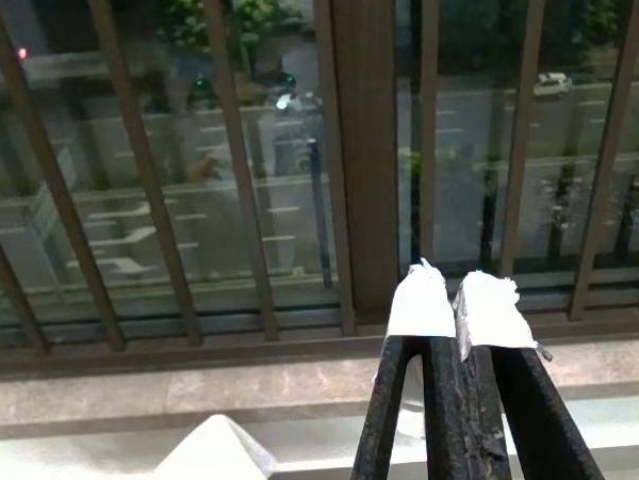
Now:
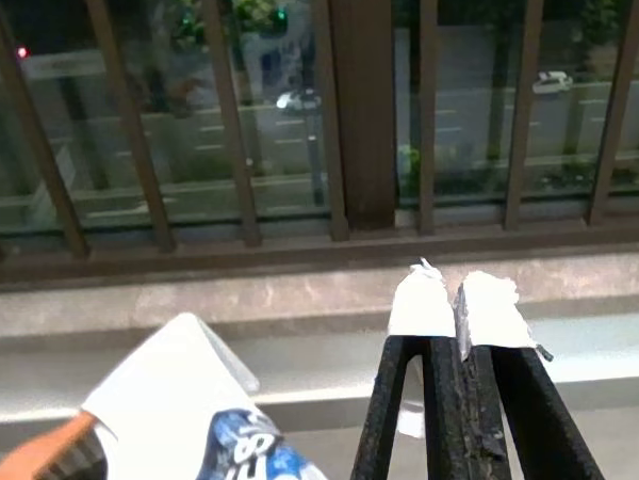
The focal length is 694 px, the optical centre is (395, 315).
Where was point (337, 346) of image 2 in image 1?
[346, 426]
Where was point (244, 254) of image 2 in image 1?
[264, 346]
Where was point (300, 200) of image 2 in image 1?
[312, 287]
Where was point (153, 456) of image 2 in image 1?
out of view
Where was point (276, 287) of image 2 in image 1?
[292, 375]
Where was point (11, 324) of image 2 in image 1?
[58, 409]
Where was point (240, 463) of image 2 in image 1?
out of view
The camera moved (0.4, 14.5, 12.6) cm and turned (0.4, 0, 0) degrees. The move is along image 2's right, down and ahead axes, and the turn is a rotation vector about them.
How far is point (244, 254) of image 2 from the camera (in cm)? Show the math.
In image 1: (264, 346)
Lens distortion: small
Corrected for the turn = (264, 346) rotated by (-0.4, 0, 0) degrees = (264, 351)
Parallax in y = 351 − 254 = 97 px
Pixels from centre = 351 − 315 = 36 px
Depth = (focal length × move down − pixels from centre × move ahead) / parallax = (694 × 14.5 − 36 × 12.6) / 97 = (10063 − 453.6) / 97 = 9609.4 / 97 = 99.1 cm
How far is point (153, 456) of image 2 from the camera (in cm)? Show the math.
In image 1: out of view, so can't triangulate
Depth by eye ≈ 72.3 cm
